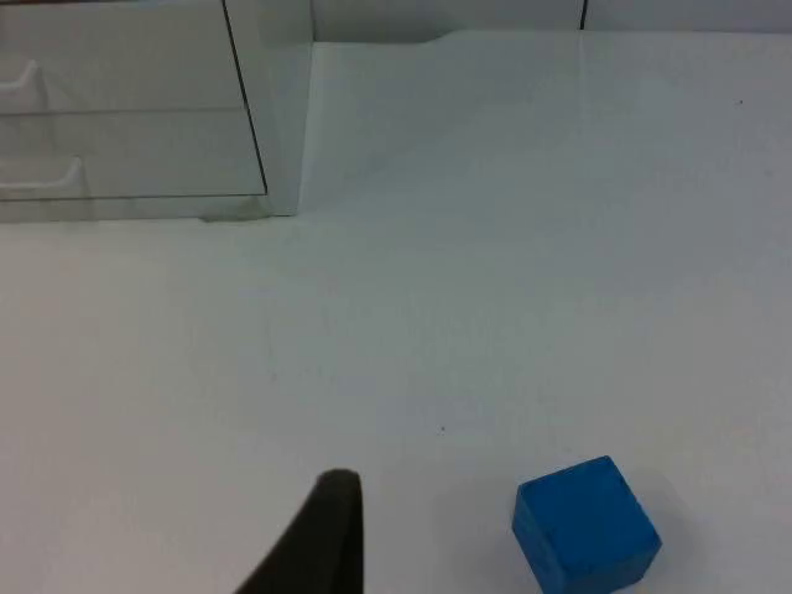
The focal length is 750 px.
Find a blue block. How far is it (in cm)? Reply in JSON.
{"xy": [584, 526], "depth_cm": 34.9}
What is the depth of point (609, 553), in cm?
34.0
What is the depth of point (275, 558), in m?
0.091
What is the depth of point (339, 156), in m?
0.608
